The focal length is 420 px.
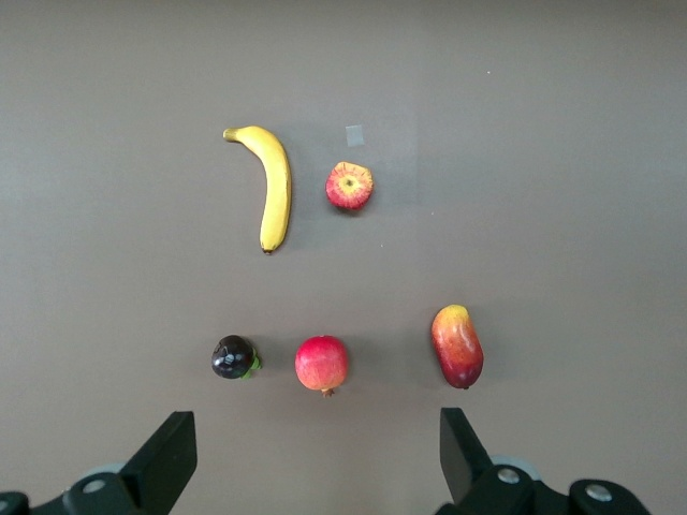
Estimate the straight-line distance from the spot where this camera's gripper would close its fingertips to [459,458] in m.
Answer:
0.059

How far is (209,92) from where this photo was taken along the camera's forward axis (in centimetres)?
61.3

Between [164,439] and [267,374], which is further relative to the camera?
[267,374]

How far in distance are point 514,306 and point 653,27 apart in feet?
1.449

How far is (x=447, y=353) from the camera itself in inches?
22.81

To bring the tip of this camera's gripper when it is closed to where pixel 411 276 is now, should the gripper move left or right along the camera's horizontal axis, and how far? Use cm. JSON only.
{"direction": "right", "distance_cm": 10.7}

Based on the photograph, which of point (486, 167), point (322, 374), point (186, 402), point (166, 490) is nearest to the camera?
point (166, 490)

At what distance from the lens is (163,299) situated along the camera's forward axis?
638mm

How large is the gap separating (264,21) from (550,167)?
46.9 cm

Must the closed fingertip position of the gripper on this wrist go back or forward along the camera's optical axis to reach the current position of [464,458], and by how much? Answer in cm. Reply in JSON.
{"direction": "back", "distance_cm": 4.5}

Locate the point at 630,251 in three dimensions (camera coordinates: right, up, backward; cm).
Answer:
(42.0, 1.6, -61.1)

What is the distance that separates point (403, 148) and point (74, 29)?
0.517 meters

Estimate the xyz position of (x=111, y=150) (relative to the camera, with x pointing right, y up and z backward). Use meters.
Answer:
(-0.356, 0.168, -0.623)

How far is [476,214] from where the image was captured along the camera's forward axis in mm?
615

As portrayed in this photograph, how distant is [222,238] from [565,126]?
532 mm

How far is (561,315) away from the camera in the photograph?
0.620 m

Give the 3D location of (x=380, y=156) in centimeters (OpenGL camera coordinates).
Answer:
(5.0, 15.6, -61.3)

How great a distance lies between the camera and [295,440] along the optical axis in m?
0.649

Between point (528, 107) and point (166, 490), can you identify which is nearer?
point (166, 490)

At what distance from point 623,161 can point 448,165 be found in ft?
0.836

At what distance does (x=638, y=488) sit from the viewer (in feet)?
2.089

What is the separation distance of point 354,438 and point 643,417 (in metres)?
0.442

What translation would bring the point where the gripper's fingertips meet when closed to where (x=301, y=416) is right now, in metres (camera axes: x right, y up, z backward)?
(-0.061, -0.178, -0.481)

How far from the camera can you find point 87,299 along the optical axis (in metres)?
0.642

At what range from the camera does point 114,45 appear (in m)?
0.611

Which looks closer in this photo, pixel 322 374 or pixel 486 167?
pixel 322 374

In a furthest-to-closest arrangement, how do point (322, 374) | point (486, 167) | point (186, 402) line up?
point (186, 402)
point (486, 167)
point (322, 374)
